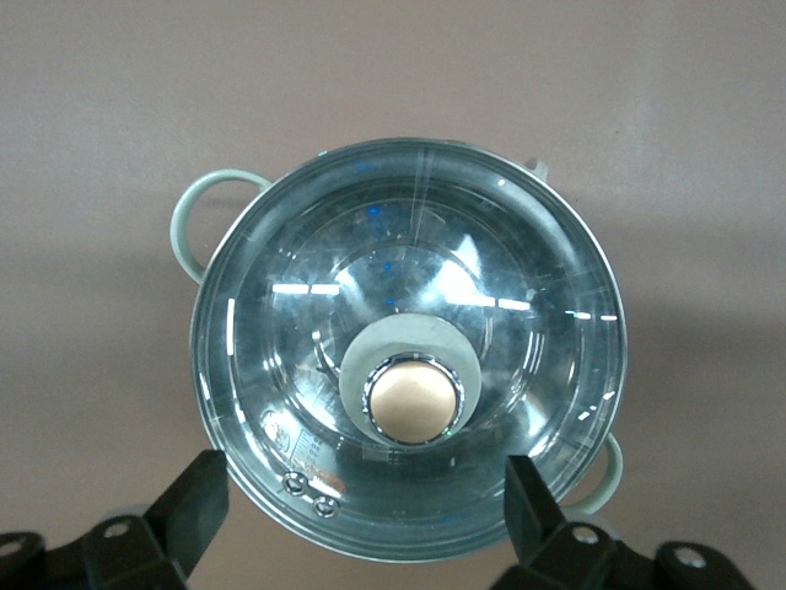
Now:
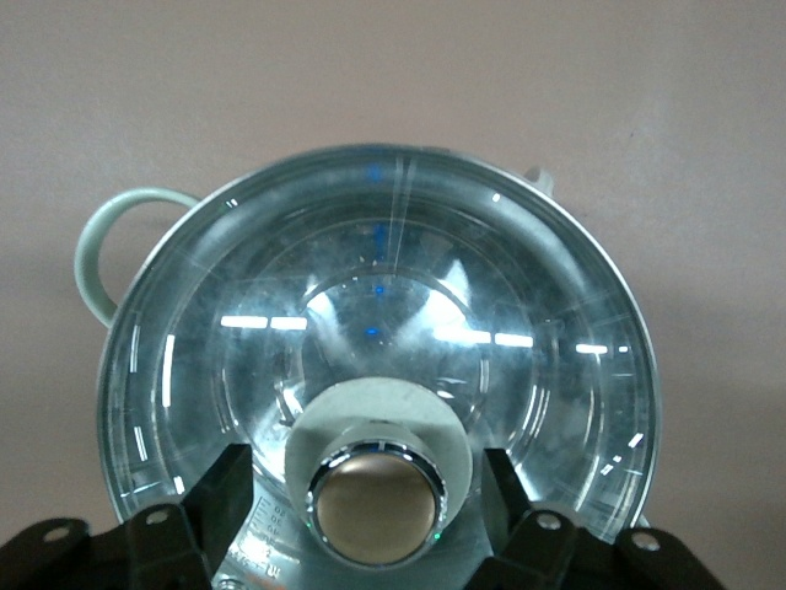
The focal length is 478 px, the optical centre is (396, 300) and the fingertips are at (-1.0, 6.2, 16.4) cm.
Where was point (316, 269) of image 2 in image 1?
[349, 242]
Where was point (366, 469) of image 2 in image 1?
[406, 373]
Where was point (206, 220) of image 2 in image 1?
[273, 199]
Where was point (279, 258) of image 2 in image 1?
[319, 233]
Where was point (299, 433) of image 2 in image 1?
[351, 354]
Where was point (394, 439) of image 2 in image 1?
[426, 352]
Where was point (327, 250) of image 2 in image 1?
[359, 225]
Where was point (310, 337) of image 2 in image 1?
[343, 298]
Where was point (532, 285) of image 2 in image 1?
[531, 256]
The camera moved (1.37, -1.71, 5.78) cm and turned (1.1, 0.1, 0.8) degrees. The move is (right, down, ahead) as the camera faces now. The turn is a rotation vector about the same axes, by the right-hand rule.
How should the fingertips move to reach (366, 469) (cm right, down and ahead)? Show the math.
In image 1: (406, 373)
Lens distortion: small
With the camera's turn undone = (406, 373) rotated by (-1.1, -0.1, -0.8) degrees = (406, 382)
Parallax in y = 382 − 469 = -87 px
Pixels from centre = 382 − 300 = 82 px
Depth = (focal length × move down − pixels from centre × move ahead) / parallax = (478 × (-1.71) − 82 × 5.78) / (-87) = (-817.38 − 473.96) / (-87) = -1291.34 / (-87) = 14.8 cm
Right of the camera = (x − centre x) × depth / focal length = (366 − 396) × 14.8 / 478 = -0.9 cm
Down from the camera = (y − centre y) × depth / focal length = (469 − 300) × 14.8 / 478 = 5.2 cm
From the fingertips = (right, down, depth) − fingertips = (-0.9, 5.2, 14.8) − (-1.0, 6.2, 16.4) = (0.1, -1.0, -1.6) cm
Would closing now pinch that exact spot? maybe
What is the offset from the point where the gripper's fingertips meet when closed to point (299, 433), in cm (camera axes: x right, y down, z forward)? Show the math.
In image 1: (351, 354)
Lens distortion: small
With the camera's turn undone = (351, 354) rotated by (-1.1, -0.1, -0.8) degrees = (351, 364)
Parallax in y = 364 − 433 = -69 px
Pixels from centre = 364 − 300 = 64 px
Depth = (focal length × move down − pixels from centre × move ahead) / parallax = (478 × (-1.71) − 64 × 5.78) / (-69) = (-817.38 − 369.92) / (-69) = -1187.3 / (-69) = 17.2 cm
Right of the camera = (x − centre x) × depth / focal length = (299 − 396) × 17.2 / 478 = -3.5 cm
Down from the camera = (y − centre y) × depth / focal length = (433 − 300) × 17.2 / 478 = 4.8 cm
From the fingertips = (right, down, depth) − fingertips = (-3.5, 4.8, 17.2) − (-1.0, 6.2, 16.4) = (-2.5, -1.4, 0.8) cm
Would closing now pinch that exact spot? maybe
